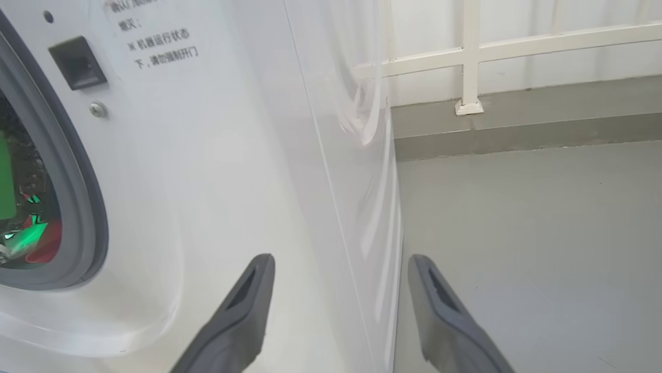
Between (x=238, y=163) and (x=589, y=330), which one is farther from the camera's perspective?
(x=589, y=330)

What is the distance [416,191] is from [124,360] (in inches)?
25.94

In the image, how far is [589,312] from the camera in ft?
1.493

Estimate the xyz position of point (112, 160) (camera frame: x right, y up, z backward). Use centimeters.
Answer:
(-11.9, 1.4, -18.1)

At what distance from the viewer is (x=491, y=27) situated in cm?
81.5

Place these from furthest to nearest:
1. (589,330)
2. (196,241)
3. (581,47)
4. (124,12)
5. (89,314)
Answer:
(581,47) > (589,330) > (89,314) > (196,241) > (124,12)

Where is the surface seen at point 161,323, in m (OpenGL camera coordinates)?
(-0.124, -0.101, -0.238)

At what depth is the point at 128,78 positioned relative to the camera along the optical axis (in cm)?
13.1

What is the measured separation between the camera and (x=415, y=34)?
2.782 feet

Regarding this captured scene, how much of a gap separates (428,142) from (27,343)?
832 mm

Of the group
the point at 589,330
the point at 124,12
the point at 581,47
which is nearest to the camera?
the point at 124,12

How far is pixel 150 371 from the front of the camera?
0.938ft

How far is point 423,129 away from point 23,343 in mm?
851

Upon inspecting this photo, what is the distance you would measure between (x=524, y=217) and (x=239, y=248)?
2.111ft

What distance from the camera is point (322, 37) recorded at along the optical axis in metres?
0.195

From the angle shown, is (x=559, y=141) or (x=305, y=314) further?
(x=559, y=141)

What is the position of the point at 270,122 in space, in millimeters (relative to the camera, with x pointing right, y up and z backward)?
(-23, 25, -132)

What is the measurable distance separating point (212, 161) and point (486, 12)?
0.869 m

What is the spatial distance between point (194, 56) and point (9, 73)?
0.385 feet

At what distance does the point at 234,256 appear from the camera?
174 mm

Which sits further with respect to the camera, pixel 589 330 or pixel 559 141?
pixel 559 141

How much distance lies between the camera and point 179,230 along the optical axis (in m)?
0.172

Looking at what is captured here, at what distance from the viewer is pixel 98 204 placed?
20.7 centimetres
